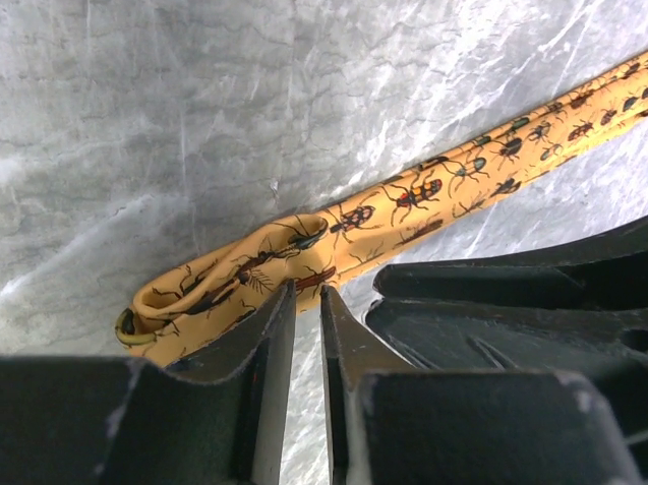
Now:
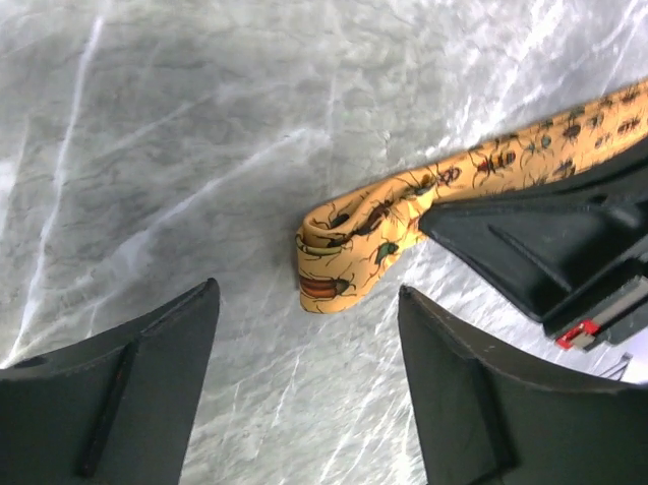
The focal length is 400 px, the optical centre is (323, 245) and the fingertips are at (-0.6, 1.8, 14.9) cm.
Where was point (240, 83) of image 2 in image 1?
[27, 154]
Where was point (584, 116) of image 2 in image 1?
[526, 128]
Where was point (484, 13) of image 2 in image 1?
[395, 21]
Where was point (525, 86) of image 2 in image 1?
[457, 101]
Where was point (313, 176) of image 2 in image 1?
[174, 247]
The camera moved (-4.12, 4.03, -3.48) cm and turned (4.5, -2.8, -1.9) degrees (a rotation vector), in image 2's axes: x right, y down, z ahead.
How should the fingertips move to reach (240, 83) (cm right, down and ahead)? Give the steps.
In image 1: (27, 154)
Lens distortion: small
With the camera's turn undone = (27, 154) rotated by (-4.5, 2.8, 1.9) degrees = (63, 180)
Shift in x = 63 - 240 = -177 px
Pixels from centre = 63 - 323 = -260 px
Depth = (focal length × move right - pixels from centre × move ahead) / shift = (400 × (-4.12) - (-260) × (-3.48)) / (-177) = (-1648 - 904.8) / (-177) = -2552.8 / (-177) = 14.4 cm
Right of the camera = (x - centre x) × depth / focal length = (240 - 323) × 14.4 / 400 = -3.0 cm
Down from the camera = (y - centre y) × depth / focal length = (83 - 245) × 14.4 / 400 = -5.8 cm
From the fingertips = (right, down, depth) - fingertips = (-3.0, -5.8, 14.4) - (-0.6, 1.8, 14.9) = (-2.4, -7.6, -0.5) cm
Between the fingers? no
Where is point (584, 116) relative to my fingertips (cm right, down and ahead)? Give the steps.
In image 1: (526, 128)
Lens distortion: small
With the camera's turn undone = (526, 128) rotated by (-4.5, 2.8, 1.9) degrees = (550, 166)
Shift in y = 166 - 116 = 50 px
Pixels from centre = 166 - 245 = -79 px
Depth = (focal length × move down - pixels from centre × move ahead) / shift = (400 × 4.03 - (-79) × (-3.48)) / 50 = (1612 - 274.92) / 50 = 1337.08 / 50 = 26.7 cm
Right of the camera ≈ 17.7 cm
Down from the camera ≈ -8.8 cm
From the fingertips = (right, down, depth) - fingertips = (17.7, -8.8, 26.7) - (-0.6, 1.8, 14.9) = (18.3, -10.6, 11.8) cm
Between the fingers? no
